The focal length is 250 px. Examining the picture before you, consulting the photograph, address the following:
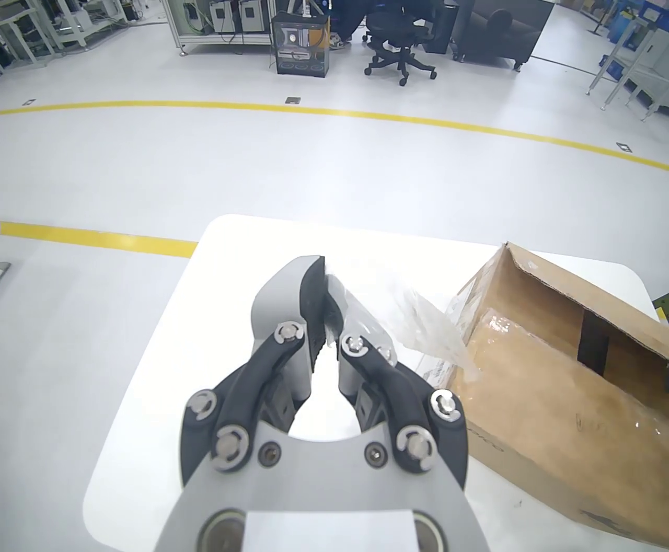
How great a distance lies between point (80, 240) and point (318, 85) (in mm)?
2195

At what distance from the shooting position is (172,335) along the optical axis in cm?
43.6

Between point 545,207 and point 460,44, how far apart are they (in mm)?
2397

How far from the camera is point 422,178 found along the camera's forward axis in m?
1.60

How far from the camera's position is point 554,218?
57.44 inches

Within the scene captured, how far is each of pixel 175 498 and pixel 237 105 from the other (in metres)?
2.46

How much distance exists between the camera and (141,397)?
382 mm

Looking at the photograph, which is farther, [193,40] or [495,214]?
[193,40]

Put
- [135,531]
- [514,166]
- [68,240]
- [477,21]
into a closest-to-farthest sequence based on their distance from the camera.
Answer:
[135,531]
[68,240]
[514,166]
[477,21]

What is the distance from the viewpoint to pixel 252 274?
0.50 m

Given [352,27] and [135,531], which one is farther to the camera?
[352,27]

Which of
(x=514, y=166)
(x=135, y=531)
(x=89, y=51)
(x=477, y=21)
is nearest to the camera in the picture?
(x=135, y=531)

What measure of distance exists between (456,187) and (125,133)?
241.8 centimetres

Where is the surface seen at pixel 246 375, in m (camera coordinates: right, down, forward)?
(-0.025, 0.031, 0.079)

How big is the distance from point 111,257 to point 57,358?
51.6cm

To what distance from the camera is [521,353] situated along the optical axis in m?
0.25

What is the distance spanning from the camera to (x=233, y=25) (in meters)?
2.32

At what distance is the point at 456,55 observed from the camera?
8.741ft

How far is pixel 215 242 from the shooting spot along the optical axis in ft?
1.77

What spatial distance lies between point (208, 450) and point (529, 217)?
6.301ft

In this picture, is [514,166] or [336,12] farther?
[336,12]

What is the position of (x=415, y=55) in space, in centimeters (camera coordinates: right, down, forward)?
(102.2, -253.3, 268.0)

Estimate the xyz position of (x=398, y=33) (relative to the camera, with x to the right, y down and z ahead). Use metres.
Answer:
(0.647, -2.187, 2.089)
